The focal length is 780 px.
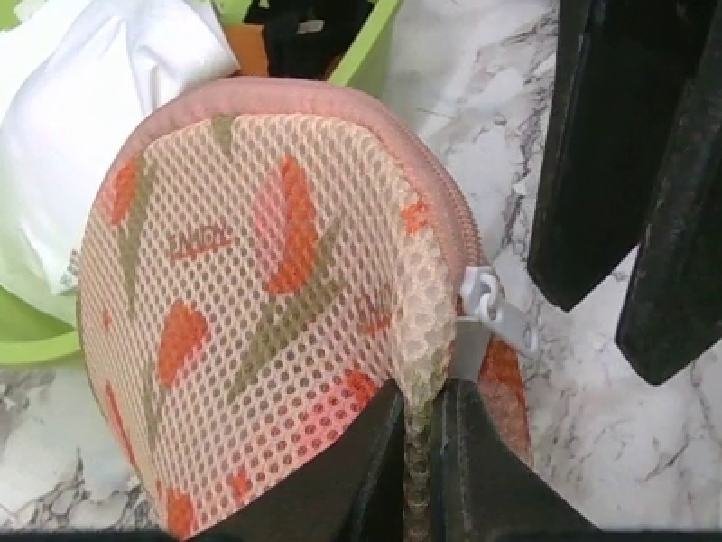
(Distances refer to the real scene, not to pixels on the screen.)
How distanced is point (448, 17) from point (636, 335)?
35.8cm

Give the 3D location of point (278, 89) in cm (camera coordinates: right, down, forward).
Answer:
(-1.7, -3.9, 17.3)

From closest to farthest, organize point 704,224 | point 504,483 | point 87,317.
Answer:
point 504,483 → point 704,224 → point 87,317

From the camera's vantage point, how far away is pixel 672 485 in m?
0.309

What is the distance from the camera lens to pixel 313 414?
6.32 inches

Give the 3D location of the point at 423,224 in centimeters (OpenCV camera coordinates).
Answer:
(1.1, -0.8, 14.0)

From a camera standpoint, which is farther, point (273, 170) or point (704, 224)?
point (273, 170)

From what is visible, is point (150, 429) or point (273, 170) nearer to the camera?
point (273, 170)

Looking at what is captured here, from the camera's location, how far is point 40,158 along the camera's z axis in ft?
1.132

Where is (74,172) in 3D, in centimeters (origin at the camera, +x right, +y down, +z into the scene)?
(-11.5, -4.0, 33.7)

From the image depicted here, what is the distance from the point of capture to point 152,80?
1.084ft

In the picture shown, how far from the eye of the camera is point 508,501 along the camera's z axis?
0.276 ft

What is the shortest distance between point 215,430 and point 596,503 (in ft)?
0.647

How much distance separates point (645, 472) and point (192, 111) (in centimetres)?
23.4

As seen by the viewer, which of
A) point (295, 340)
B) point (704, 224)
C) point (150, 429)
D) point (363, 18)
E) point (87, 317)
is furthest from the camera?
point (363, 18)

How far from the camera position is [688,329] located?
0.399 ft

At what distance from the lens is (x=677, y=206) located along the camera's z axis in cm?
11.3

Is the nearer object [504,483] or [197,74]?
[504,483]

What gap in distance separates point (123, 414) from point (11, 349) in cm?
11.7

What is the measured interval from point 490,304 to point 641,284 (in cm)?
3.0

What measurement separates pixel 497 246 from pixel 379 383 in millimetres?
233

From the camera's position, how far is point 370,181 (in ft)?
0.493

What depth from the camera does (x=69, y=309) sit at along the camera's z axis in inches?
14.19
